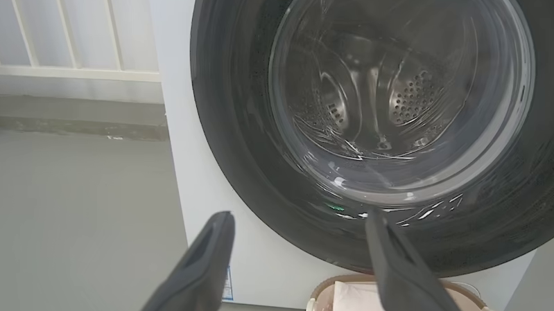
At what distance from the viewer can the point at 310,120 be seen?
534mm

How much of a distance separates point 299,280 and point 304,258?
5.8 centimetres

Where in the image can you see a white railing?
(28, 28)

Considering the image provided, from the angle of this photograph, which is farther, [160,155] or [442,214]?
[160,155]

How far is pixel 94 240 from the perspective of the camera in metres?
0.924

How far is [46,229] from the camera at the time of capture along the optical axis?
0.972 m

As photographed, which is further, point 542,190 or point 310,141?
point 310,141

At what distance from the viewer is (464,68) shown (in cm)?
45.4

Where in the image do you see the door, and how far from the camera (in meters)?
[410, 84], 0.483 meters

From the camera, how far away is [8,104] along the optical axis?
1.675 metres

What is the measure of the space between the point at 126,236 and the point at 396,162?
761mm

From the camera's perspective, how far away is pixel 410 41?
457 millimetres

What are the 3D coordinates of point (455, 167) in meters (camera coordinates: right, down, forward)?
(0.269, 0.018, 0.490)

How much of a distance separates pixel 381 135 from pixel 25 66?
5.444 ft

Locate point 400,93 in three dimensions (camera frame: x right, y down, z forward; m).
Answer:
(0.181, -0.089, 0.493)

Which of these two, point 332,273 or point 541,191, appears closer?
point 541,191

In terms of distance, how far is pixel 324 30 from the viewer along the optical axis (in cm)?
46.9

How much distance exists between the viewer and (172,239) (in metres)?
0.922

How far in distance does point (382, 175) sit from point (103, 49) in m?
1.379
